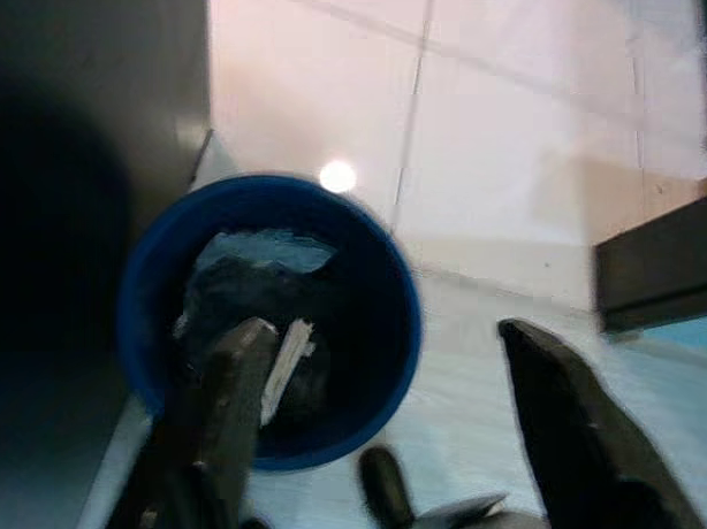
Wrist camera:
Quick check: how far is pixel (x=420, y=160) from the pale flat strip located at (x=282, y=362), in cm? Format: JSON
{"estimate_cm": 54.5}
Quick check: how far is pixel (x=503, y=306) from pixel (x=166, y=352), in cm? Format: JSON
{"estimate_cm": 58.4}
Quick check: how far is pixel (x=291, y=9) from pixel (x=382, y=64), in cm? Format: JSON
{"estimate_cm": 22.8}
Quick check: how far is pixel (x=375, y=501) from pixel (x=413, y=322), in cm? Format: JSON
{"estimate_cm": 33.1}
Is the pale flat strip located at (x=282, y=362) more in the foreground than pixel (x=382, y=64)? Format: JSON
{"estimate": true}
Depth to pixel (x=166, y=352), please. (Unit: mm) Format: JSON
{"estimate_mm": 522}
